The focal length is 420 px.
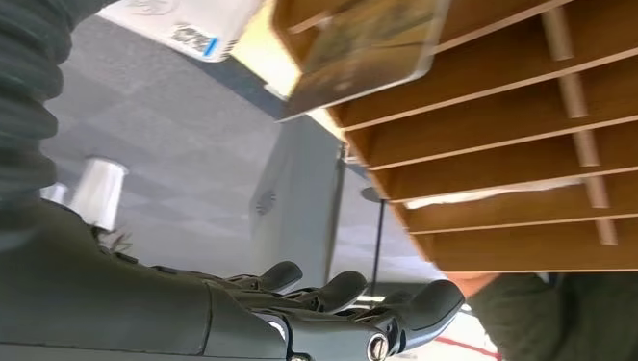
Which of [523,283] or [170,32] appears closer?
[170,32]

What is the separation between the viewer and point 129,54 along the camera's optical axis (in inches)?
63.41

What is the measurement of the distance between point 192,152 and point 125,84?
0.652m

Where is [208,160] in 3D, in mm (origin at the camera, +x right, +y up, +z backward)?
(-655, 118, -2495)

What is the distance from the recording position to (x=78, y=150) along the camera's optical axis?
263.6 cm

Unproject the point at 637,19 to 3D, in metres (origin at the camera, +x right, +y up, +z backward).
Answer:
(0.107, 0.054, -0.137)

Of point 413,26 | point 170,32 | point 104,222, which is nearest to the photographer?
point 413,26

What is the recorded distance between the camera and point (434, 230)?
23.3 cm

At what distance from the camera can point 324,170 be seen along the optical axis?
1.471m

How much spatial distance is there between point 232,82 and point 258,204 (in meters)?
0.555

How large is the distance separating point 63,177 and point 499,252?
3.593 metres

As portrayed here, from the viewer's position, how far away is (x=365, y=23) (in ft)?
0.479

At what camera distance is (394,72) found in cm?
11.1

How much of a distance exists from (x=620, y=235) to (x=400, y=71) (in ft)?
0.547

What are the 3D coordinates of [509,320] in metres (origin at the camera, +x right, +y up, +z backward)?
(0.291, -0.213, -0.611)

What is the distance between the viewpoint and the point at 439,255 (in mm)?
256

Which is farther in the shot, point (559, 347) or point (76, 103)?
point (76, 103)

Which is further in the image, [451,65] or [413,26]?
[451,65]

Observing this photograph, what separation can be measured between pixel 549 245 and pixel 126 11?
0.267 m

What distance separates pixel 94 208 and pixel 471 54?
279.6cm

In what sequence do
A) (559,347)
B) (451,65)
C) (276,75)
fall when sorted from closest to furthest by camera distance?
(451,65)
(276,75)
(559,347)

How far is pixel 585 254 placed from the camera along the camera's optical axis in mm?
205

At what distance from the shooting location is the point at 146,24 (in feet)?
0.813
